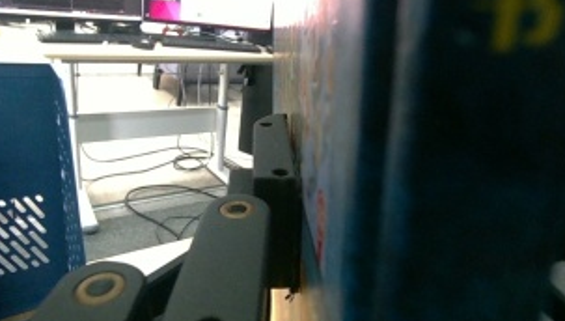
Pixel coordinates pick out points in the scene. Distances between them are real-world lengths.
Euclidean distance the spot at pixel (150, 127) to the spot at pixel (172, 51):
0.5 m
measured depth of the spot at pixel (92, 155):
2.3 m
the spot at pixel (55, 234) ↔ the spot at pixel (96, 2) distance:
1.6 m
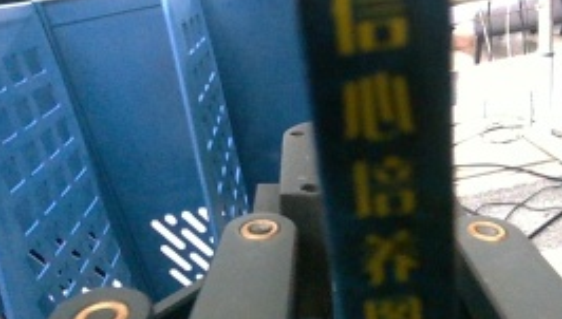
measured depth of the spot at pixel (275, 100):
0.3 m
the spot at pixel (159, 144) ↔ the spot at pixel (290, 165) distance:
0.2 m
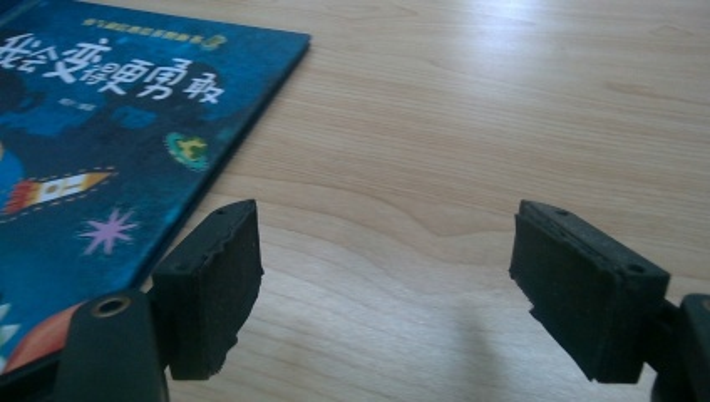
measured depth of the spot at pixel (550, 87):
0.2 m
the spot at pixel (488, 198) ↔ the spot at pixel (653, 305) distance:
0.1 m
